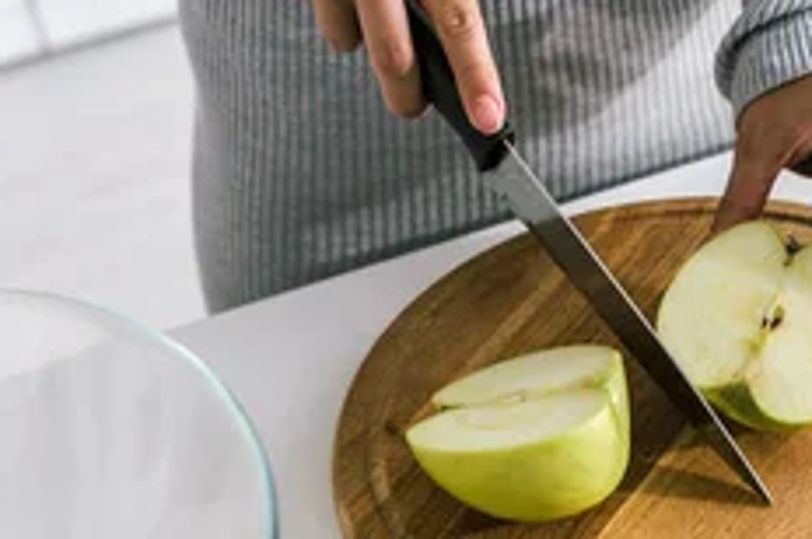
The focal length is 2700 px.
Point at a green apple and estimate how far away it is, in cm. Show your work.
Position in the image: (530, 435)
Edge pixels: (421, 463), (628, 407)
Apparent size = √((628 − 421)² + (463 − 407)²) = 214 px
Actual size ≈ 7.7 cm
Distance = focal length × actual size ÷ apparent size = 2700 × 7.7 ÷ 214 = 97.1 cm
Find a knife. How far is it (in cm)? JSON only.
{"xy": [568, 246], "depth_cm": 101.4}
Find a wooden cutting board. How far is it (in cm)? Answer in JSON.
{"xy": [687, 530], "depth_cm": 97.9}
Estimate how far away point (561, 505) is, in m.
0.978
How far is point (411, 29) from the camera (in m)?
1.021
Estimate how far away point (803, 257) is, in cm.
103.3
